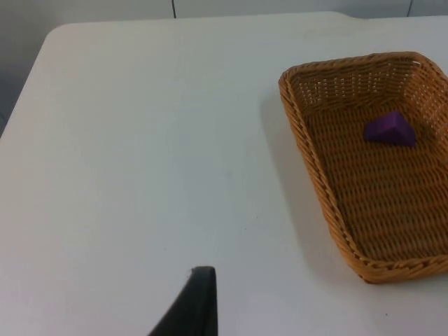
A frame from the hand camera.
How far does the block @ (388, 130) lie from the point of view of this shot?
I'd say 0.51 metres.

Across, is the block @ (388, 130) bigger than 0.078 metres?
no

